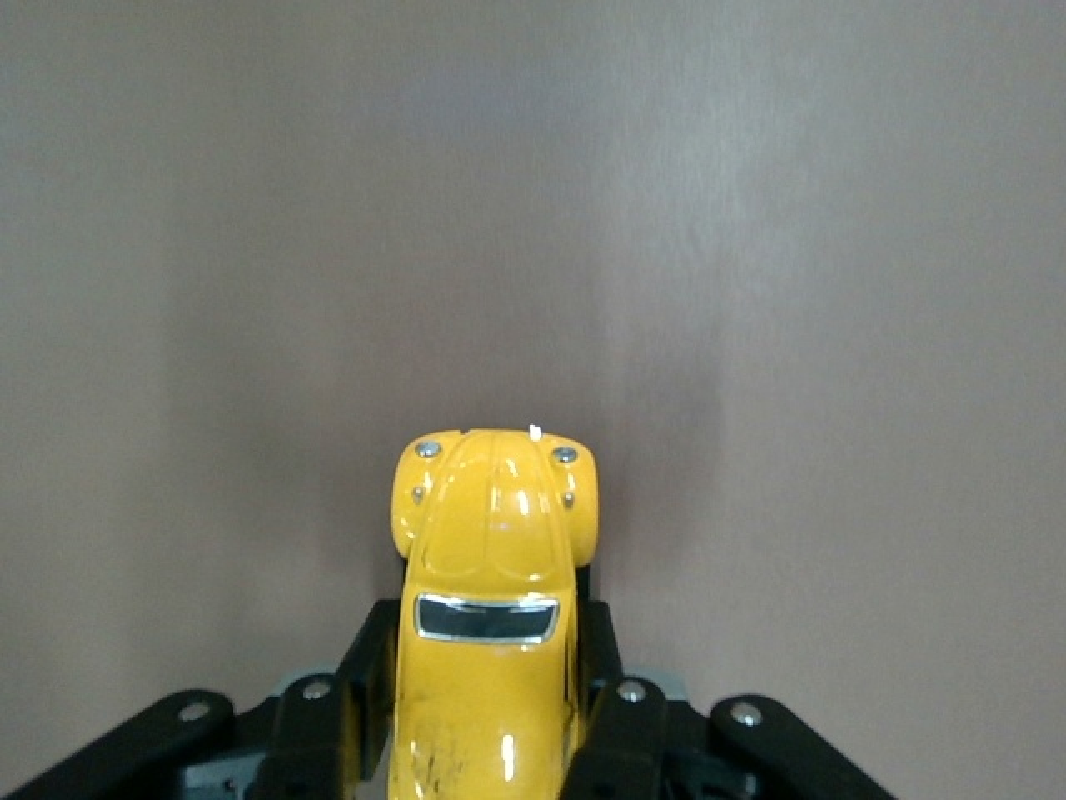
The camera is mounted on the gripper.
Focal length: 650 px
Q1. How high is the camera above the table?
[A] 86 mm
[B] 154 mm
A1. B

